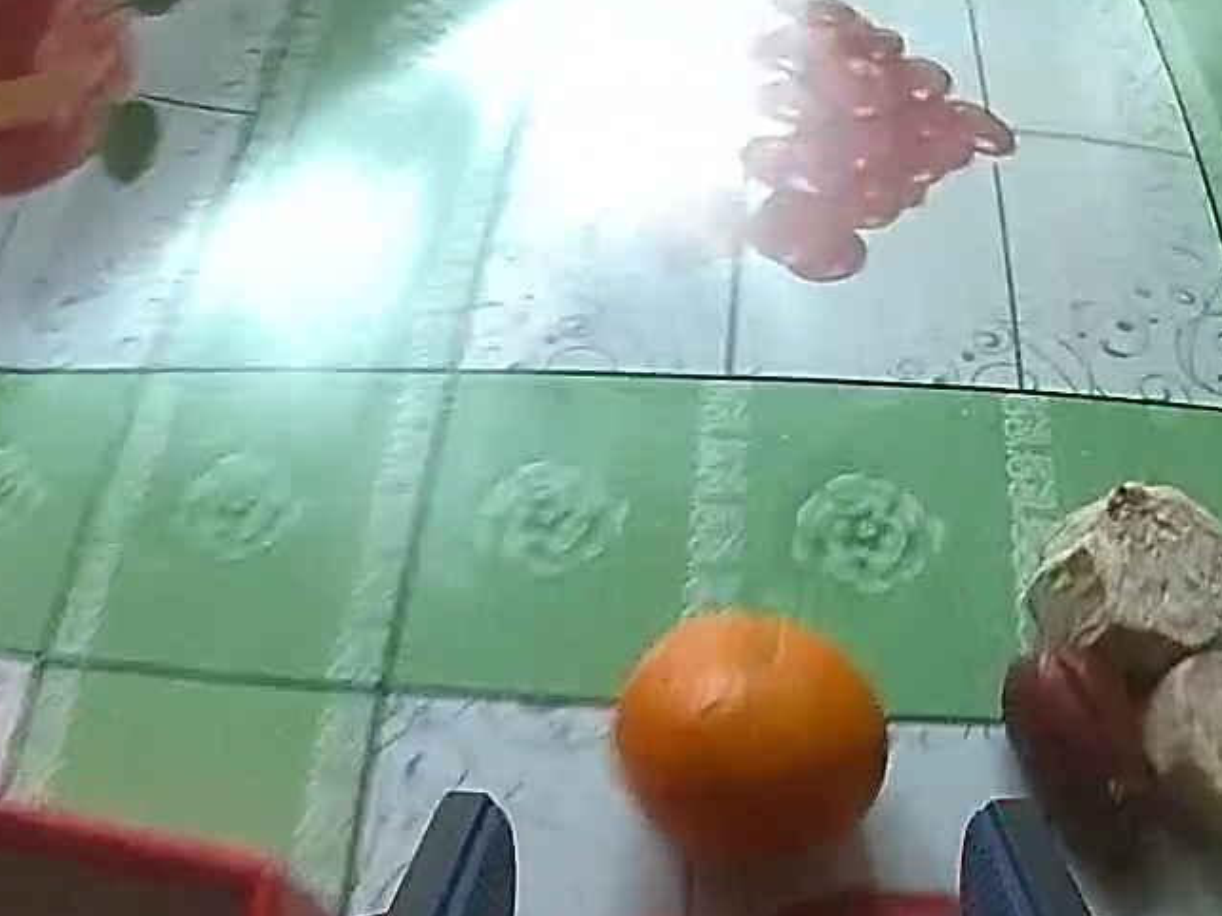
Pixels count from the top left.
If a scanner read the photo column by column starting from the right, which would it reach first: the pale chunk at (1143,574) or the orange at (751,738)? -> the pale chunk
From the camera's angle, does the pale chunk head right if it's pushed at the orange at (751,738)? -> no
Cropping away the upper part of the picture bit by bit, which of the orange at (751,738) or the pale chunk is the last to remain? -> the orange
